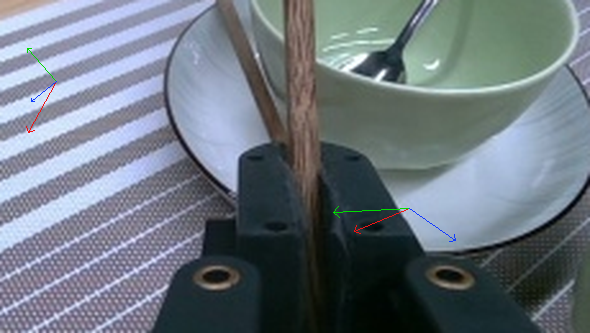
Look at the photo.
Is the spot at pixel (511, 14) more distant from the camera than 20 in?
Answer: No
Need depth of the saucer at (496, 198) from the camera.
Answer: 9.2 in
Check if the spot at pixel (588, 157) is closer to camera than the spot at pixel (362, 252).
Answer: No
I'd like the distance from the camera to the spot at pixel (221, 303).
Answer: 2.5 in
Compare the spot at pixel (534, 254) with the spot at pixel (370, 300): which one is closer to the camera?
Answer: The spot at pixel (370, 300)
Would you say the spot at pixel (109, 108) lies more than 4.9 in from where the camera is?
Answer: Yes
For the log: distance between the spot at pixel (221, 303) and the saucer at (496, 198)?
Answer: 7.5 in
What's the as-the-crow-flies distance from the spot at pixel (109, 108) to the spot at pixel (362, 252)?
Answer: 8.3 in
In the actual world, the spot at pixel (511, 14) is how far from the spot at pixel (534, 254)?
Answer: 4.0 in
